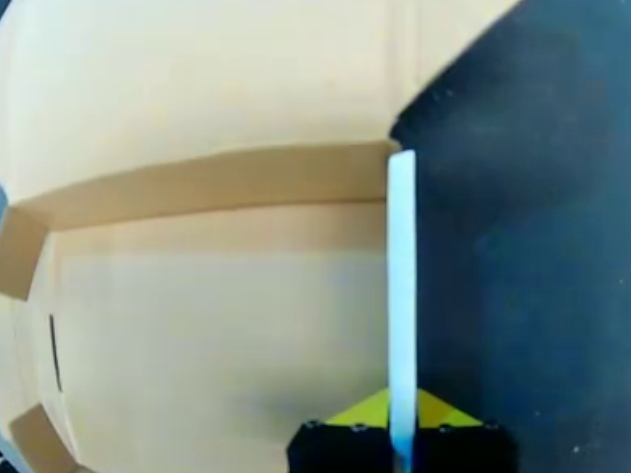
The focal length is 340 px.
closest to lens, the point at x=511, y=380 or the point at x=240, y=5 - The point at x=511, y=380
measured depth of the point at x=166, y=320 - 125 mm
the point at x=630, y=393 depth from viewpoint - 75 mm
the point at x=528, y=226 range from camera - 95 mm
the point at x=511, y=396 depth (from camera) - 89 mm
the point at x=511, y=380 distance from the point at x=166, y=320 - 130 mm
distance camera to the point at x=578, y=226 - 90 mm
